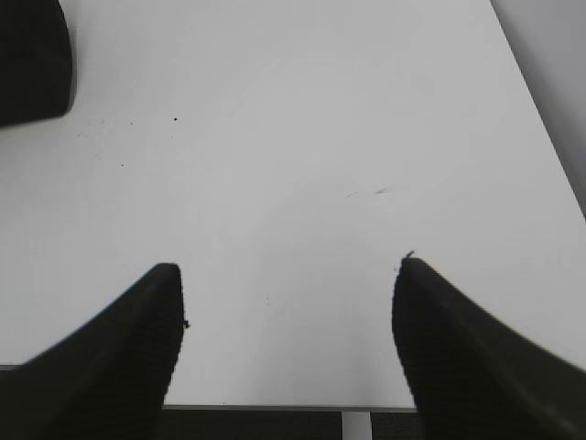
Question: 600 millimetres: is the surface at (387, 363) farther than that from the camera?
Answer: nope

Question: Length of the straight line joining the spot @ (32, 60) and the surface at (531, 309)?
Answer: 471 millimetres

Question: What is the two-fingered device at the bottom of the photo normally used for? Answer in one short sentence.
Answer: It is used for grasping and picking up objects.

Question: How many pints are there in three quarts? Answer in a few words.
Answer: Six pints

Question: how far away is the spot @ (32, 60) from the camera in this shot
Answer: 412 millimetres

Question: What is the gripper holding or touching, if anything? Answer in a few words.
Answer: Nothing that can be seen

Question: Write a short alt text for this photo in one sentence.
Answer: Two dark gripper fingers reach over a mostly bare white surface with a few small dark marks on it.

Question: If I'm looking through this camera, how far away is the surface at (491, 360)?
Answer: 75 millimetres

